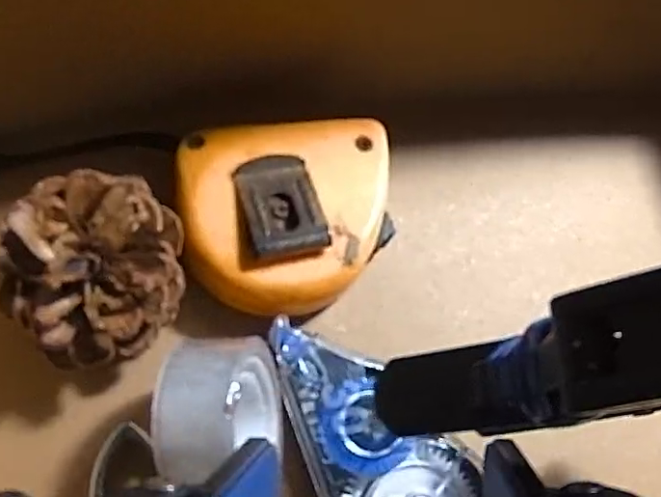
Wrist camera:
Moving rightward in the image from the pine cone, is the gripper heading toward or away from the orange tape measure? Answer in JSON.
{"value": "toward"}
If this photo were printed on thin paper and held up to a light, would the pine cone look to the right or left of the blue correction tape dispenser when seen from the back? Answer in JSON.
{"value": "right"}
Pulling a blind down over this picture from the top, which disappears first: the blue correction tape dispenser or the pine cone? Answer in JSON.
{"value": "the pine cone"}
